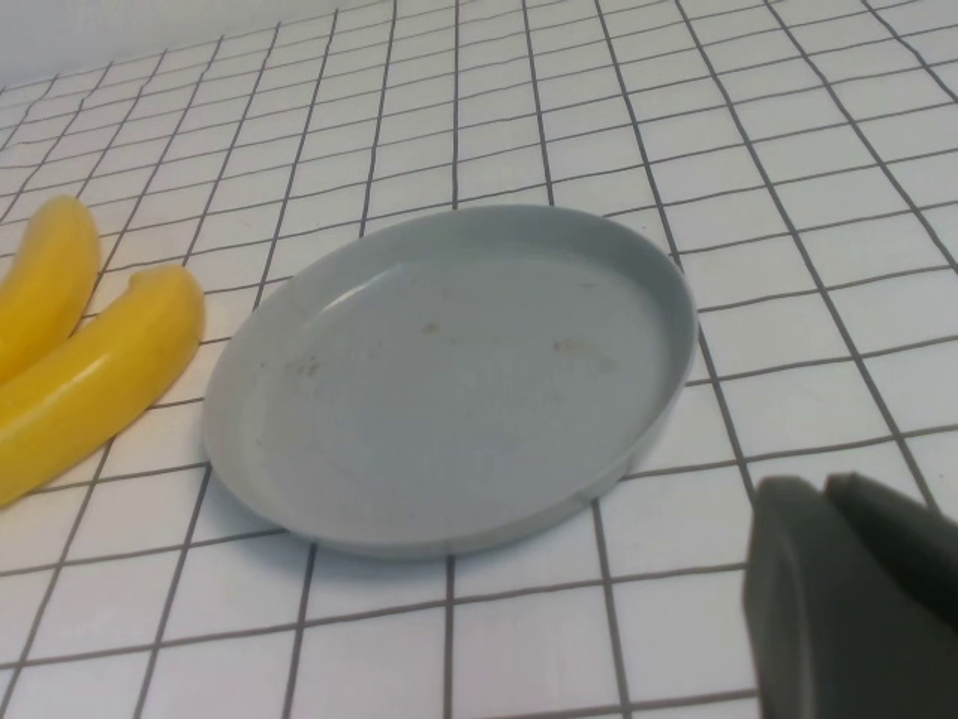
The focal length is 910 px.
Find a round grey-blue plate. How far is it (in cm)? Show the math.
Location: (451, 376)
Endpoints: (202, 420), (695, 347)
Apparent span = √((695 - 202)² + (420 - 347)²) = 498 px
Real span ≈ 18.5 cm
Distance = focal length · real span / apparent span = 910 · 18.5 / 498 = 33.8 cm
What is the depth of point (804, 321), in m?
0.342
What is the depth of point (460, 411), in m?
0.345
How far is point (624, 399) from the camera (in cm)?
32.9
